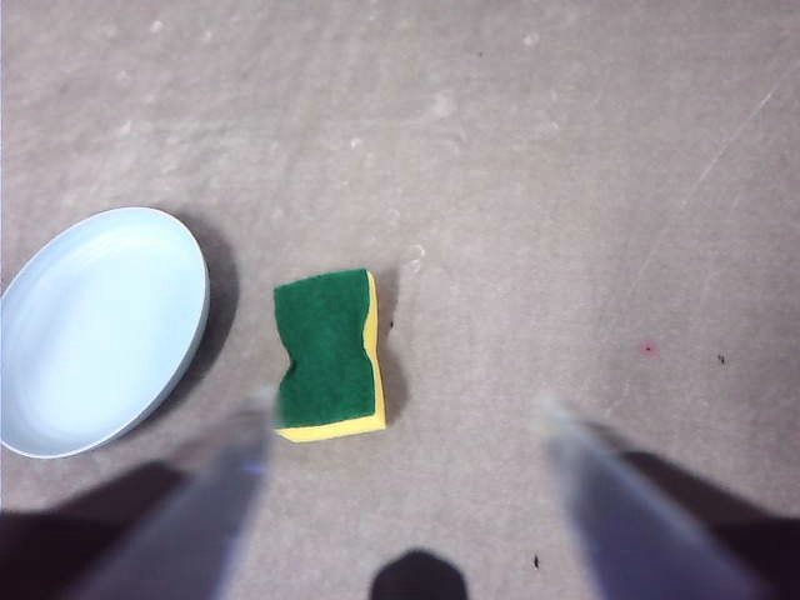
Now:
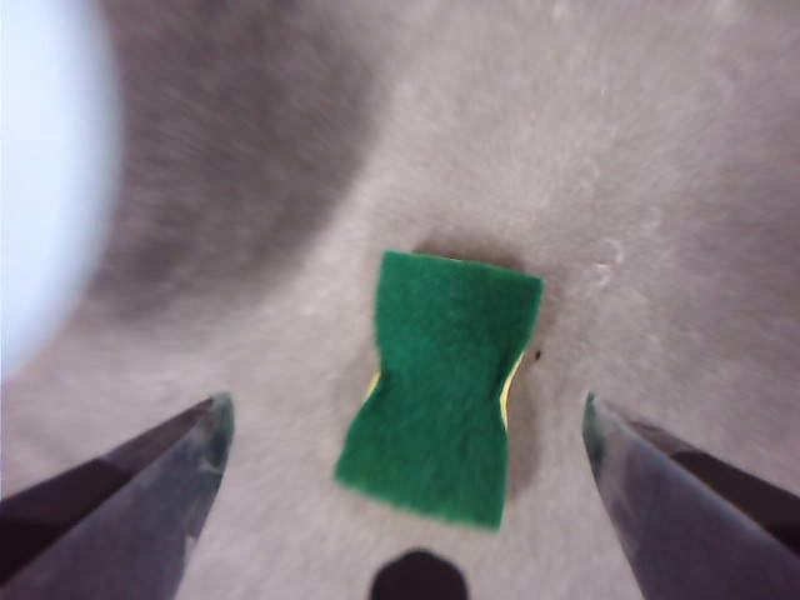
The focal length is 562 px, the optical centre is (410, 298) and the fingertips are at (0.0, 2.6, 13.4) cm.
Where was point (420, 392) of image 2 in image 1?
[311, 355]
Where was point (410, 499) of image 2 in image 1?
[317, 415]
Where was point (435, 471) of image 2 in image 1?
[328, 393]
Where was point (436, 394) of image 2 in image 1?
[320, 351]
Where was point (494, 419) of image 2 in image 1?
[356, 351]
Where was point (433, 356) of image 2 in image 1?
[314, 333]
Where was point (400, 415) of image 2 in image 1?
[302, 373]
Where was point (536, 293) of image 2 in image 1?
[365, 276]
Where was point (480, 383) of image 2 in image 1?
[344, 335]
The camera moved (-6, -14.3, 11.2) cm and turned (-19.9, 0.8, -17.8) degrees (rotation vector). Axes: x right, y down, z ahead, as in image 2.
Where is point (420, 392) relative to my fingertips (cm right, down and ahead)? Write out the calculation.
In image 1: (311, 355)
Lens distortion: small
Corrected for the turn = (311, 355) rotated by (19.9, -0.8, 17.8) degrees = (317, 124)
Parallax in y = 124 - 392 = -268 px
Pixels from centre = 124 - 298 = -174 px
Depth = (focal length * move down - pixels from centre * move ahead) / parallax = (562 * (-14.3) - (-174) * 11.2) / (-268) = (-8036.6 - (-1948.8)) / (-268) = -6087.8 / (-268) = 22.7 cm
Right of the camera = (x - centre x) * depth / focal length = (420 - 410) * 22.7 / 562 = 0.4 cm
Down from the camera = (y - centre y) * depth / focal length = (392 - 298) * 22.7 / 562 = 3.8 cm
Offset = (right, down, depth) - fingertips = (0.4, 3.8, 22.7) - (0.0, 2.6, 13.4) = (0.4, 1.2, 9.3) cm
Between the fingers? no
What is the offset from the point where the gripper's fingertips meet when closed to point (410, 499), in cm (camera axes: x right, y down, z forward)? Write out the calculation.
In image 1: (317, 415)
Lens distortion: small
Corrected for the turn = (317, 415) rotated by (19.9, -0.8, 17.8) degrees = (308, 185)
Parallax in y = 185 - 499 = -314 px
Pixels from centre = 185 - 298 = -113 px
Depth = (focal length * move down - pixels from centre * move ahead) / parallax = (562 * (-14.3) - (-113) * 11.2) / (-314) = (-8036.6 - (-1265.6)) / (-314) = -6771 / (-314) = 21.6 cm
Right of the camera = (x - centre x) * depth / focal length = (410 - 410) * 21.6 / 562 = 0.0 cm
Down from the camera = (y - centre y) * depth / focal length = (499 - 298) * 21.6 / 562 = 7.7 cm
Offset = (right, down, depth) - fingertips = (0.0, 7.7, 21.6) - (0.0, 2.6, 13.4) = (0.0, 5.1, 8.2) cm
Between the fingers? no
